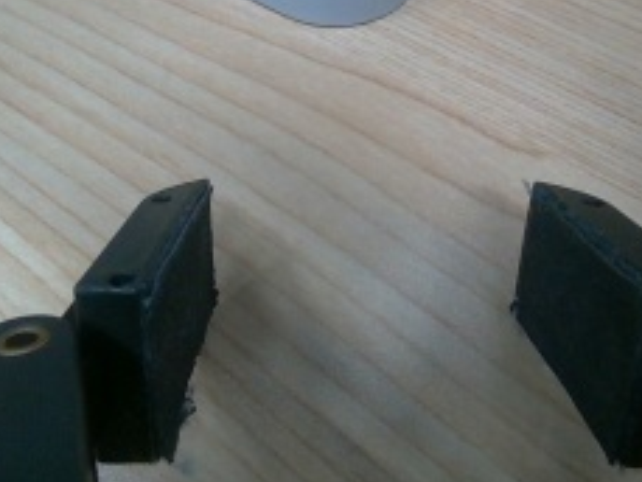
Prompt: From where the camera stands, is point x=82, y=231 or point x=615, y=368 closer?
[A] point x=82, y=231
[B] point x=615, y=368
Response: B

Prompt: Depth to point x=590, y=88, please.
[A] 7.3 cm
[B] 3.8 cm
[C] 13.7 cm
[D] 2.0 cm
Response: C

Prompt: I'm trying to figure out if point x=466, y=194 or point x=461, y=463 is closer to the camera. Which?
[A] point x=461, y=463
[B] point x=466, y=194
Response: A

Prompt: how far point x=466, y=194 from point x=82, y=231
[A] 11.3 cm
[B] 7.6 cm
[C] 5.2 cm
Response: B

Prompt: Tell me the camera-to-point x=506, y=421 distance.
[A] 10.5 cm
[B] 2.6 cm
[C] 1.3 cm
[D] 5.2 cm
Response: A

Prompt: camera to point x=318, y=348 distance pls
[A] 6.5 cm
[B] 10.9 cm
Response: B

